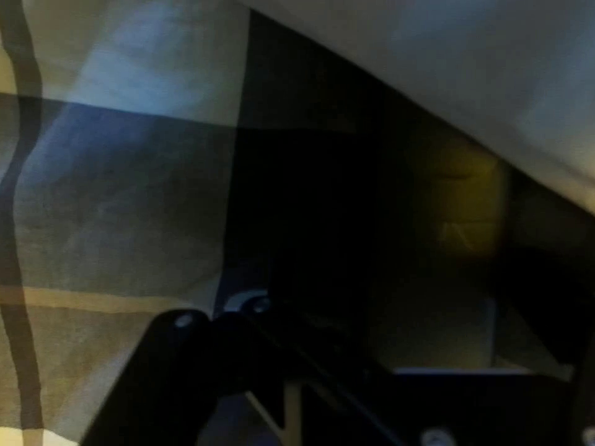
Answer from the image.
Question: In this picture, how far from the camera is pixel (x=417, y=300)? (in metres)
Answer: Close to 0.15 metres.

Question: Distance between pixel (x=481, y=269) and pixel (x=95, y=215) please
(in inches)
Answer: Close to 5 inches.

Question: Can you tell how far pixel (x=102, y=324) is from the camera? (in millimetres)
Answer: Roughly 187 millimetres from the viewpoint.

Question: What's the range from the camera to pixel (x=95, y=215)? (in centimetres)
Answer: Its depth is about 17 centimetres.

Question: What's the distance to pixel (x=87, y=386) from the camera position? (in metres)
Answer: Depth: 0.20 metres.

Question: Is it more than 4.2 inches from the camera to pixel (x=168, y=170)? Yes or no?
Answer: yes

